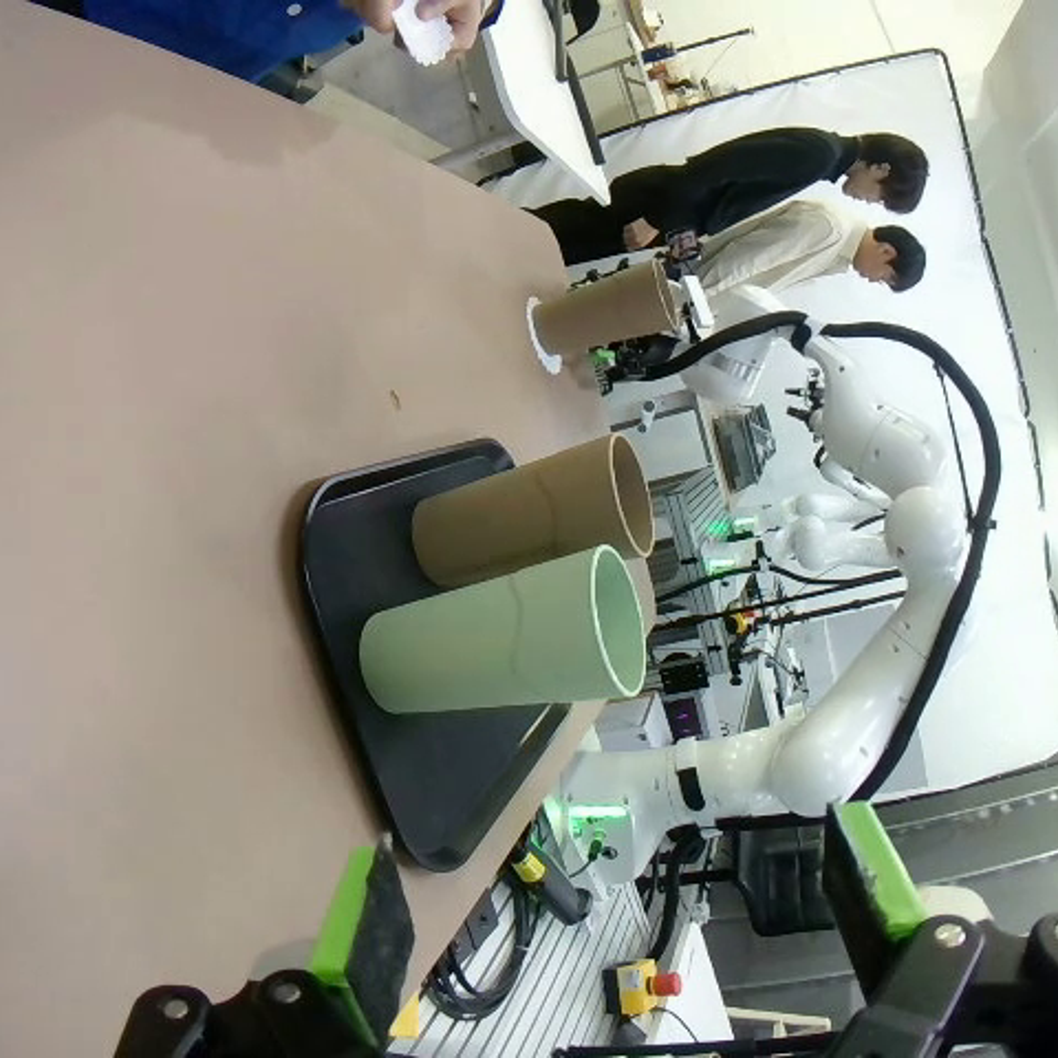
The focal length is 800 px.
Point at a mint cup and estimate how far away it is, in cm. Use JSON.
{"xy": [538, 633], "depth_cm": 40.7}
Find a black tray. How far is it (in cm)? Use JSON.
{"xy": [441, 770], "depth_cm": 52.4}
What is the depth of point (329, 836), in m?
0.39
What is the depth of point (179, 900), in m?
0.28
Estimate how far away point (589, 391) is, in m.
1.15
